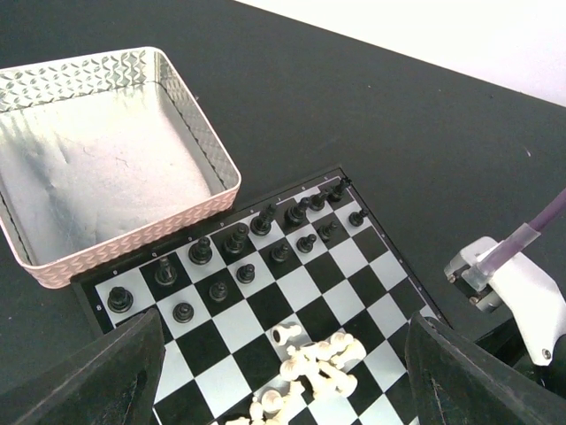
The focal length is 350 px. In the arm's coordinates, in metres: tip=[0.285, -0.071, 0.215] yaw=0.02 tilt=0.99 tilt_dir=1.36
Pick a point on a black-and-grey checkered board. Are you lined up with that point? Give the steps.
Black-and-grey checkered board: at (352, 287)
Going straight down, the gripper lands at: (202, 378)
Gap right in the picture ≈ 0.129 m
Gap up in the picture ≈ 0.082 m
Picture right, in the arm's axes = (cos(yaw), sin(yaw)) = (cos(0.02), sin(0.02)) = (1.000, 0.020)
Picture up, in the arm's axes = (-sin(yaw), cos(yaw)) = (-0.020, 1.000)
Move = gap right * picture right + gap up * picture up = 0.129 * (1.000, 0.020) + 0.082 * (-0.020, 1.000) = (0.127, 0.085) m
New position = tip + move = (0.285, -0.071) + (0.127, 0.085) = (0.412, 0.014) m
Distance to move = sqrt(0.127^2 + 0.085^2) = 0.153 m
Lined up (within 0.02 m)? 0.153 >= 0.02, so no
